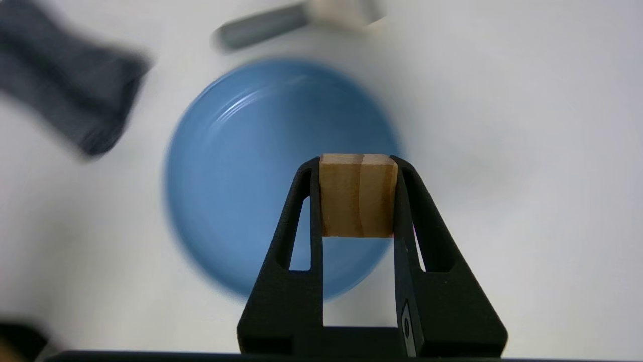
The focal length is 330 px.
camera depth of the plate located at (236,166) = 28.7 cm
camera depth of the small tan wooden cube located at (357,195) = 11.5 cm
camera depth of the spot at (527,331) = 25.7 cm
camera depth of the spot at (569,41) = 26.3 cm
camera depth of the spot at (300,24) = 28.4 cm
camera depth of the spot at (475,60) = 27.1 cm
